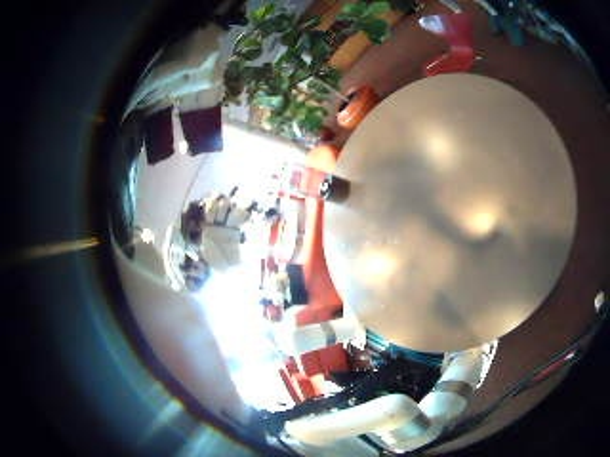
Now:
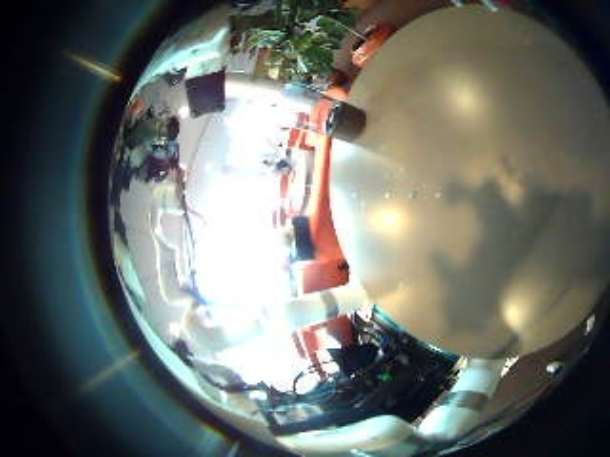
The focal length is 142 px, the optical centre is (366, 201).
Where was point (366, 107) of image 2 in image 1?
[353, 178]
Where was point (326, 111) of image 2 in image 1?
[319, 180]
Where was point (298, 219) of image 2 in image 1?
[291, 267]
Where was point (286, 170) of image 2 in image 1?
[276, 218]
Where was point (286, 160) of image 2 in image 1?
[276, 209]
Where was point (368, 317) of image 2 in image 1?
[363, 345]
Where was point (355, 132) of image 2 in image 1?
[344, 196]
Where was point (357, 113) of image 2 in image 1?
[345, 182]
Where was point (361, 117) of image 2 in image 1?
[348, 185]
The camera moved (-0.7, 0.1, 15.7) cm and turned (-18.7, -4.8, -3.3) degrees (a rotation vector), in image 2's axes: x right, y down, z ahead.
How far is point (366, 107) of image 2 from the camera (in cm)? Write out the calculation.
In image 1: (353, 178)
Lens distortion: too large to triangulate
Depth: about 40.6 cm
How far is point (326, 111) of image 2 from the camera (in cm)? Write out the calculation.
In image 1: (319, 180)
Lens distortion: too large to triangulate
Depth: about 35.3 cm
